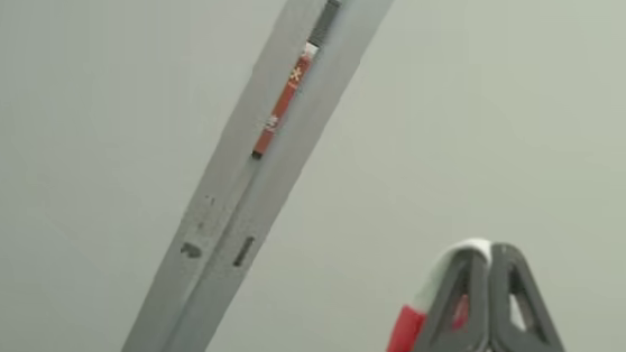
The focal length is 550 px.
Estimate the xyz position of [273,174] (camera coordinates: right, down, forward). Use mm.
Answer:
(-36, -1, 578)

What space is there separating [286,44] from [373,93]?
3.83 inches

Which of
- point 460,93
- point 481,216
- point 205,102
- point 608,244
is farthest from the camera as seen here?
point 608,244

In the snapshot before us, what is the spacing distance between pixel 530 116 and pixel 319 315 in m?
0.350

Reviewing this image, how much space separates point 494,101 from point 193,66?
1.032 ft

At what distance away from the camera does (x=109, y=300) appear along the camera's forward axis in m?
0.581

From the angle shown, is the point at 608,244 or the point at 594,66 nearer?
the point at 594,66

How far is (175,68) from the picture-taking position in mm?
515

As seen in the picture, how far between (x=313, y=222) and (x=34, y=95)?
263mm

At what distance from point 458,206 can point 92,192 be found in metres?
0.379

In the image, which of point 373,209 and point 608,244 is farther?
point 608,244

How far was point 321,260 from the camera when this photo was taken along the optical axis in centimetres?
63.2

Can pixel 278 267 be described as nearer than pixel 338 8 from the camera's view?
No

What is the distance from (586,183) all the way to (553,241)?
96 millimetres

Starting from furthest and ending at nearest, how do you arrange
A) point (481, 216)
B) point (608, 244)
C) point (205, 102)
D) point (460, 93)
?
1. point (608, 244)
2. point (481, 216)
3. point (460, 93)
4. point (205, 102)

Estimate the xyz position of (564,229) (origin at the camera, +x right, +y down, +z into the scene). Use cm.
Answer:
(35.3, 7.2, 72.3)

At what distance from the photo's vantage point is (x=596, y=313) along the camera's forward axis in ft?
2.695

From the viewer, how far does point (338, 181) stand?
59.9cm

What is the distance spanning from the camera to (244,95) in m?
0.539

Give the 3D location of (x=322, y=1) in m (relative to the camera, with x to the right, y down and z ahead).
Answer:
(0.011, -0.156, 0.526)

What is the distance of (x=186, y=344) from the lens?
2.054ft

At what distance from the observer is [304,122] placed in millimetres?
567

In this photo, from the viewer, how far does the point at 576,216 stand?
0.722m
